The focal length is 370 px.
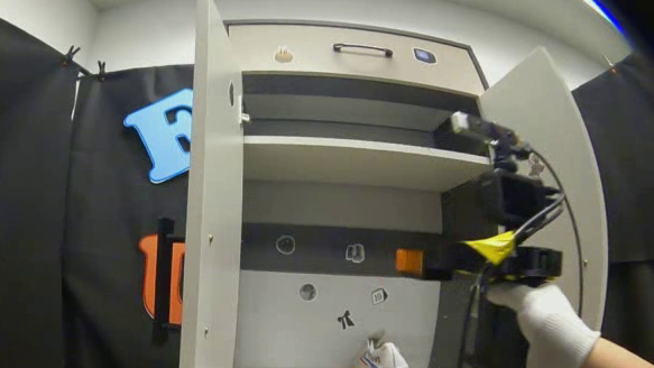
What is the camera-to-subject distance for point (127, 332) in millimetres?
717

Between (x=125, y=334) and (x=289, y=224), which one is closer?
(x=289, y=224)

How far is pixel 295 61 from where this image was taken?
0.40 metres

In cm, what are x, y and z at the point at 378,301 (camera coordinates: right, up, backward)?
(8.4, -18.5, -50.3)

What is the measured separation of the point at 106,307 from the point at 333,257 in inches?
25.26

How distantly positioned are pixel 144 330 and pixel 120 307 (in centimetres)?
9.2

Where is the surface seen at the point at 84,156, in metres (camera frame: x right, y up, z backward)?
(-0.651, 0.122, -0.836)

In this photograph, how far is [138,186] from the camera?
84.8cm

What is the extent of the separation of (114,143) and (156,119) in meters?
0.14

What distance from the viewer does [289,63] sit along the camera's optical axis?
40.2cm

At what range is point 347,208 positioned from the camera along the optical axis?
21.09 inches

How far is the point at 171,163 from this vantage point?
0.87m

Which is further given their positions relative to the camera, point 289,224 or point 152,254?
point 152,254

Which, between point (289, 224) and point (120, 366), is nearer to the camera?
point (289, 224)

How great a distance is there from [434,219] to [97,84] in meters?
0.98

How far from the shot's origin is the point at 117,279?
755 millimetres

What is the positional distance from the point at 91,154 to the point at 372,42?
2.686ft

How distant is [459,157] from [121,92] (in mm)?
907

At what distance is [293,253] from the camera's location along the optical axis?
19.65 inches

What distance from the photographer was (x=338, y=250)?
0.51 m

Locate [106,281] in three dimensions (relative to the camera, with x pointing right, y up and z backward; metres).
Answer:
(-0.553, -0.268, -0.746)
